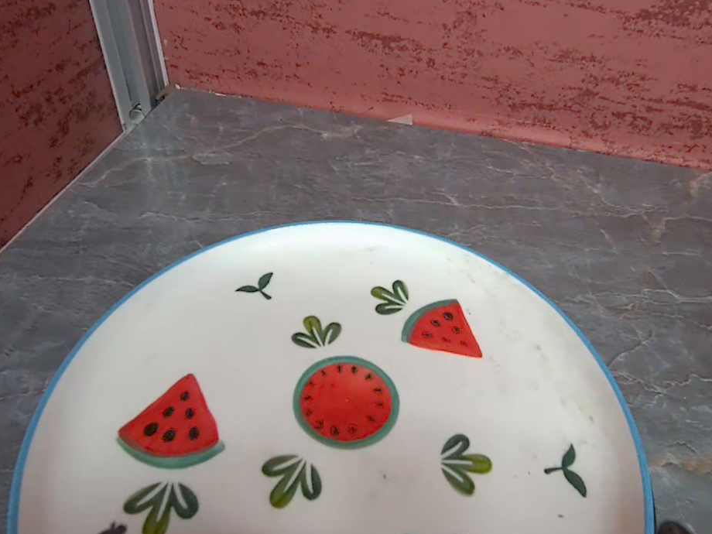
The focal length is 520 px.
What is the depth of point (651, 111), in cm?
42.3
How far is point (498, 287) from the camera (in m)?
0.244
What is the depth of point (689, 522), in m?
0.210
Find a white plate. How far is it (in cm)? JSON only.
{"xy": [289, 516], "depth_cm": 16.7}
